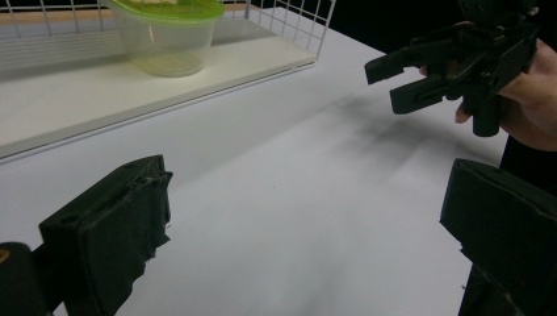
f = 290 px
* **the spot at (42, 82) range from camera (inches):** 9.2
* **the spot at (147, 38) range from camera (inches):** 9.9
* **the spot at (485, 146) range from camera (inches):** 13.6
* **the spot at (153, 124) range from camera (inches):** 9.6
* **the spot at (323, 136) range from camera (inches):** 11.4
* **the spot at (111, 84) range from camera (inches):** 9.9
